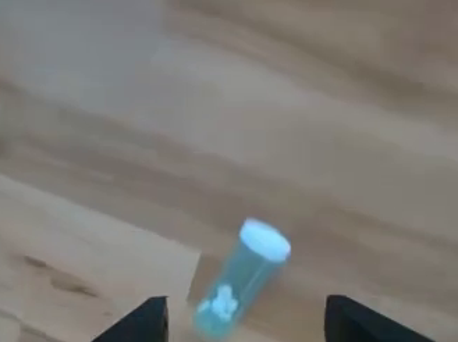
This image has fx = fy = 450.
(1) Find the left/right offset of the white cap near (262, 237) relative to the tips of the gripper. (in mm) Count left as positive.
Solution: -18
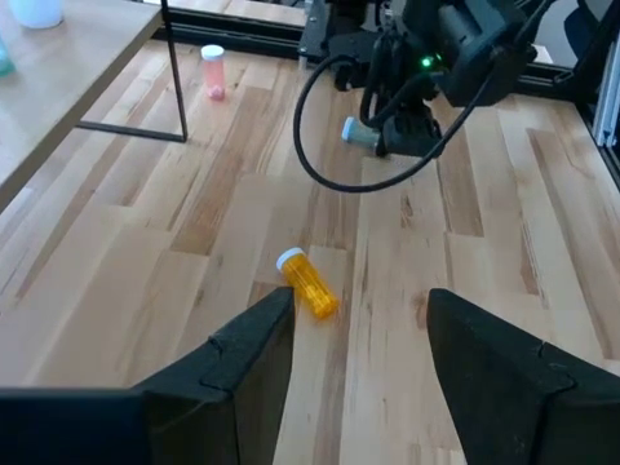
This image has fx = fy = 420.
(2) Find the left/right offset of the white cap near (295, 251) relative to the tips of the gripper. (in mm) Count left as positive.
Solution: +42
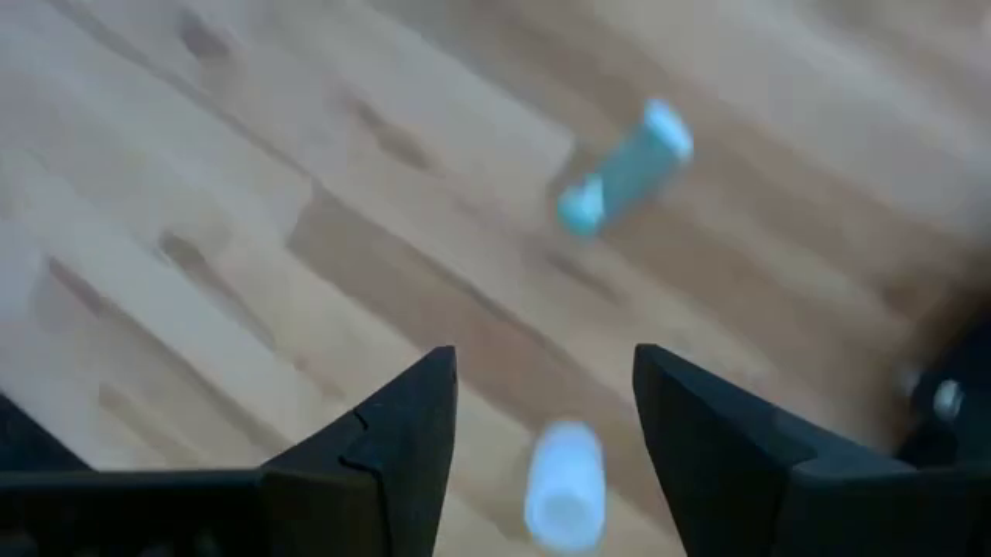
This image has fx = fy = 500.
(3) Find the left/right offset of the white cap near (565, 489) relative to the tips of the gripper. (in mm) Use signs: + is left.
Solution: -13
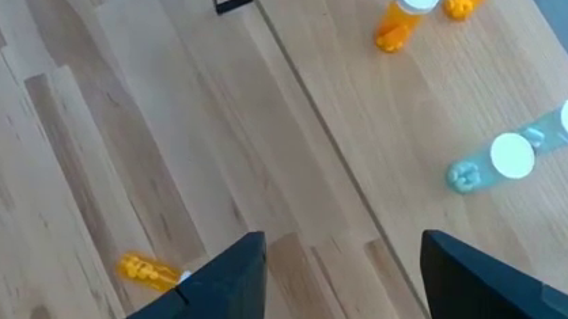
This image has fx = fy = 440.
(4) Find the left/right offset of the white cap near (512, 156) relative to the tips of the gripper. (in mm) Count left as positive.
Solution: -102
